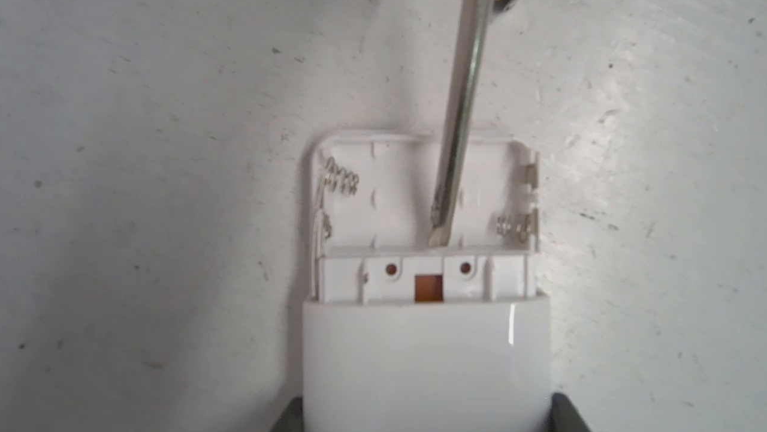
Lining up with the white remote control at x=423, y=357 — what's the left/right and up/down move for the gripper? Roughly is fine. I'd say 0 cm to the right and 2 cm up.
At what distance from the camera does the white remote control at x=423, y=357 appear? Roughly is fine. I'd estimate 8 cm.
